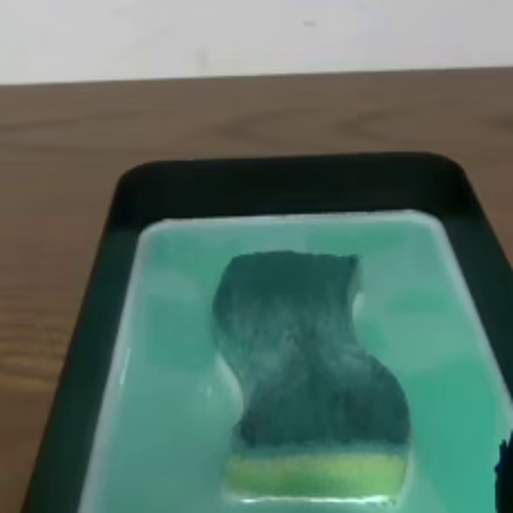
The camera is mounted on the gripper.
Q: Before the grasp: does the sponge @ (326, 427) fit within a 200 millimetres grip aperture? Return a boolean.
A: true
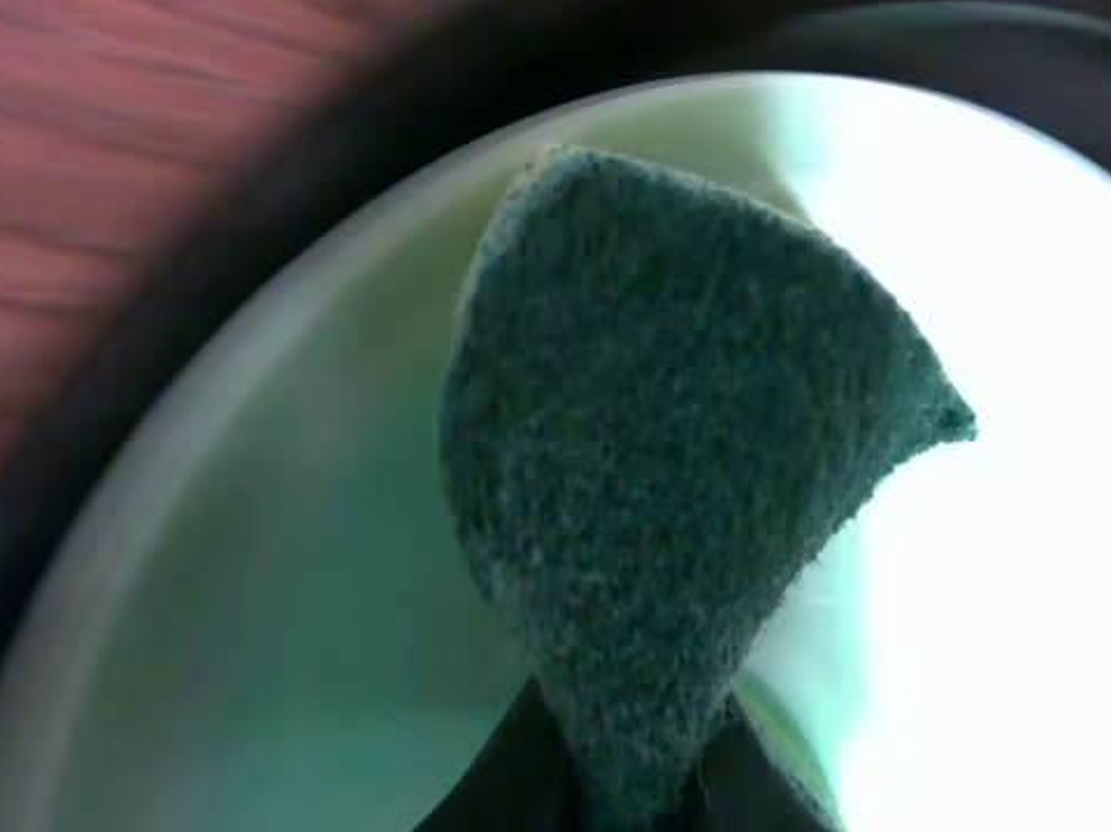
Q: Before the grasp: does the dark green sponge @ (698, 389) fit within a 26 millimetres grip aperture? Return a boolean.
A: false
